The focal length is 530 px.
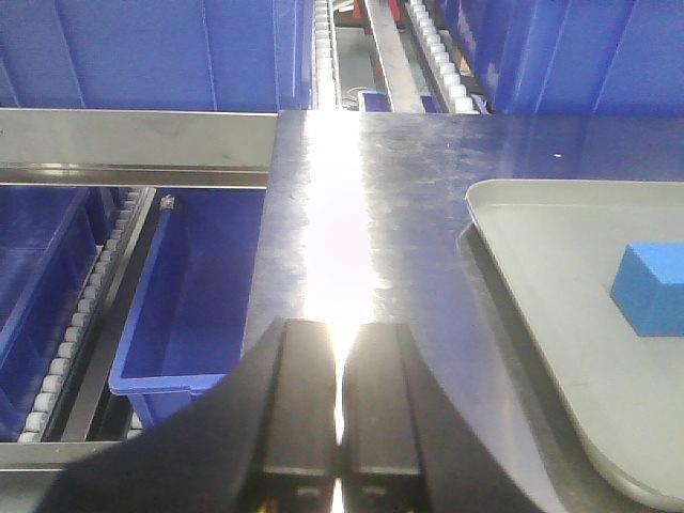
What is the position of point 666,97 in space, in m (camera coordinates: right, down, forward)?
(0.357, -0.146, 0.570)

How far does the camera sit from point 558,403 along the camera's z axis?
0.790ft

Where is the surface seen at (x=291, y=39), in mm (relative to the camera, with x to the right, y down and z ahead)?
(-39, -192, 522)

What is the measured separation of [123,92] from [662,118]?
565 mm

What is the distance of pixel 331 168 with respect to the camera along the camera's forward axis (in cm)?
44.2

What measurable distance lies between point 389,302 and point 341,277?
35 millimetres

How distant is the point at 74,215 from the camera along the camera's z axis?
102.4cm

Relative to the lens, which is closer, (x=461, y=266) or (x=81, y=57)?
(x=461, y=266)

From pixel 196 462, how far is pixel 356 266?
0.863 ft

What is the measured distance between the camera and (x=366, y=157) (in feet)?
1.511

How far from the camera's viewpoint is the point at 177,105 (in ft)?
1.849

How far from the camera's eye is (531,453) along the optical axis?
22.0 centimetres

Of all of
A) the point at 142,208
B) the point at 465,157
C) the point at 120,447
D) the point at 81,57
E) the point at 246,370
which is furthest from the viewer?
the point at 142,208

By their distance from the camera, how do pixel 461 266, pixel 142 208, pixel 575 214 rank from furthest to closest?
pixel 142 208 > pixel 575 214 > pixel 461 266

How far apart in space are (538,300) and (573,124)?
31.3 centimetres

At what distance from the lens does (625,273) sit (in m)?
0.279

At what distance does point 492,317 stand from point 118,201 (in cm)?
114.3

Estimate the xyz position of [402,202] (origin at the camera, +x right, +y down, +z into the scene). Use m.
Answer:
(0.054, -0.024, 0.397)

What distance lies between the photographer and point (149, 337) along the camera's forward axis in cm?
86.9

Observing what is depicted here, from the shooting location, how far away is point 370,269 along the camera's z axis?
0.325 m

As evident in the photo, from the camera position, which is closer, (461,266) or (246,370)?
(246,370)

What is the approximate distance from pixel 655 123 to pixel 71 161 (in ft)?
2.052
